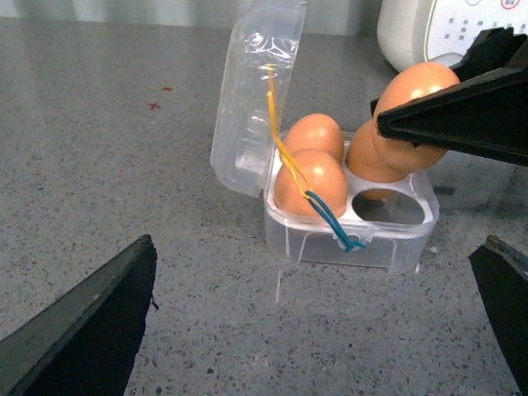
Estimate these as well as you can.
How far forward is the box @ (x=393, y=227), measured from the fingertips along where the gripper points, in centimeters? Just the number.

8.4

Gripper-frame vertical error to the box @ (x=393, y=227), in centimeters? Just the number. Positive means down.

6.0

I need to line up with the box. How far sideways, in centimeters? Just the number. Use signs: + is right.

5.1

